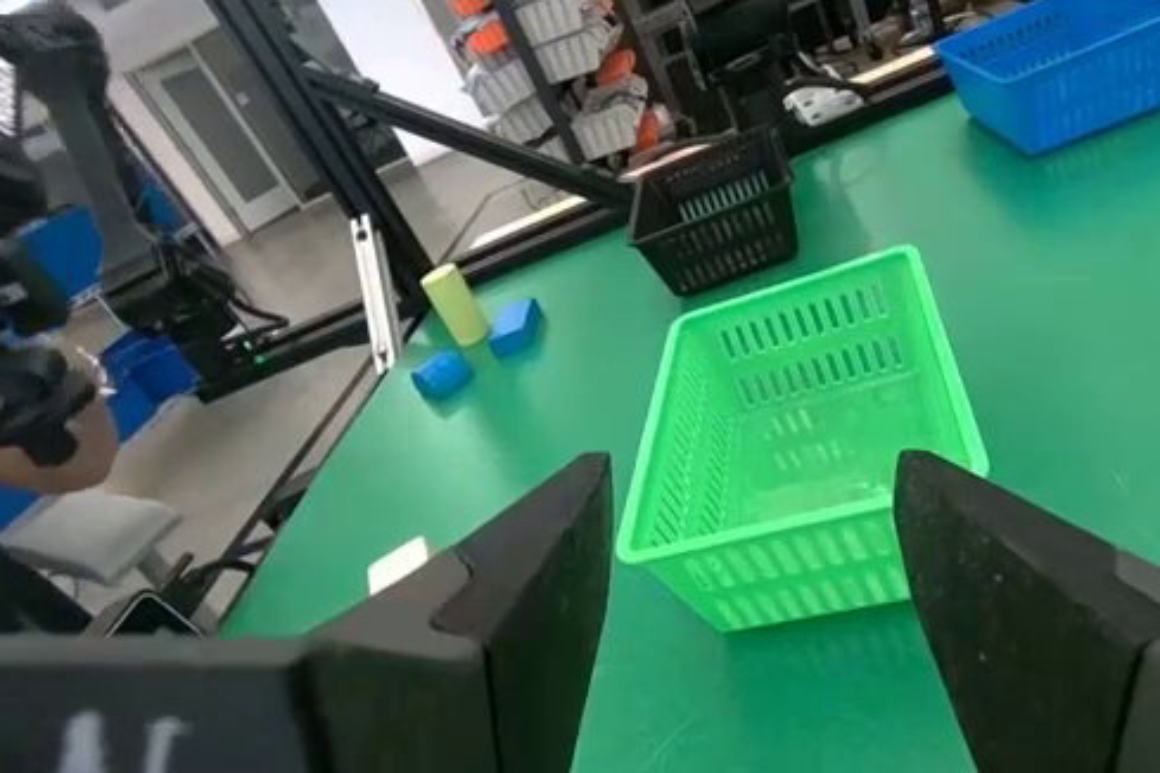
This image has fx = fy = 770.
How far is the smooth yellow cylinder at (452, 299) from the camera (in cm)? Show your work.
Physical span ≈ 6.4 cm
Edges: (435, 268), (477, 343)
Span in pixels = √((477 - 435)² + (343 - 268)²) = 86 px
Distance from the camera = focal length · physical span / span in pixels = 770 · 6.4 / 86 = 57.3 cm
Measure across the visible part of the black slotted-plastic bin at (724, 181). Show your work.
Physical span ≈ 10.2 cm
Edges: (631, 246), (791, 186)
Span in pixels = √((791 - 631)² + (246 - 186)²) = 171 px
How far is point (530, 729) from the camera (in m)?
0.068
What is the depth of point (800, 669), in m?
0.241
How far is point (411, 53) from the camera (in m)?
3.828
